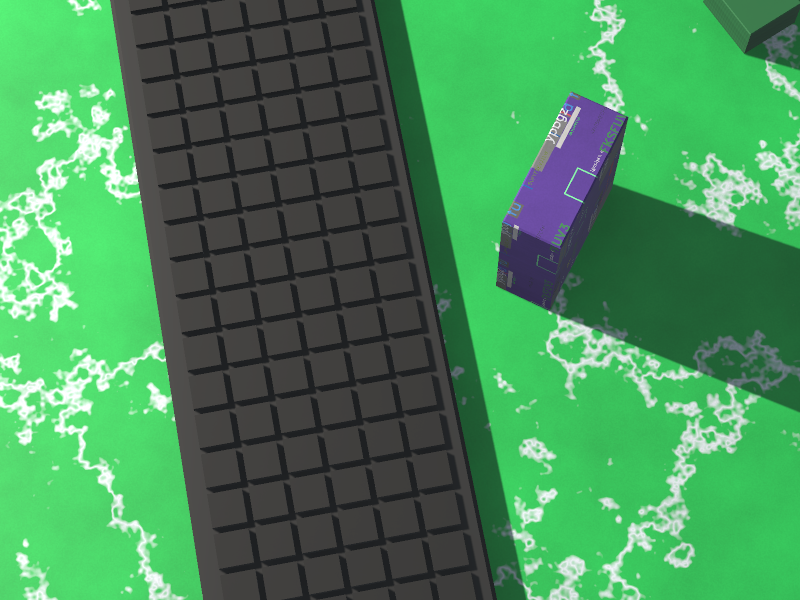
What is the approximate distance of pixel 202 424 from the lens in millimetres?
904

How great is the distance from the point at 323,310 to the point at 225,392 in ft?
0.199

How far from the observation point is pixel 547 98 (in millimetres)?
974

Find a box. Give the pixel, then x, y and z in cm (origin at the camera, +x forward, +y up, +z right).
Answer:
(559,200), at (86.4, 4.4, 7.0)

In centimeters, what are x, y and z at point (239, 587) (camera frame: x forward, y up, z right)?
(87.9, -12.9, -7.2)

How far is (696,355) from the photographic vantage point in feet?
3.050

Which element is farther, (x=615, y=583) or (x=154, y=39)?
(x=154, y=39)

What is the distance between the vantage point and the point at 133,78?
96.5 cm

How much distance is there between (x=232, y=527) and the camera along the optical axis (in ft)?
2.924

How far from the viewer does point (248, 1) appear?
3.199 feet

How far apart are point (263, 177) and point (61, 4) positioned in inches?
5.85

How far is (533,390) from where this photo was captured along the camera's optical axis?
925 millimetres

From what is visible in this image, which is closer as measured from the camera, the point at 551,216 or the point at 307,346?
the point at 551,216

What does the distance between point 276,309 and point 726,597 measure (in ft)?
0.809

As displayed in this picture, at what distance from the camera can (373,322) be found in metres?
0.919

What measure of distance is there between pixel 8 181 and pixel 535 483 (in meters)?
0.298

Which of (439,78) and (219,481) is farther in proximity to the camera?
(439,78)

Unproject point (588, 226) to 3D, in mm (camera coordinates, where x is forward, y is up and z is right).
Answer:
(932, 35, 90)
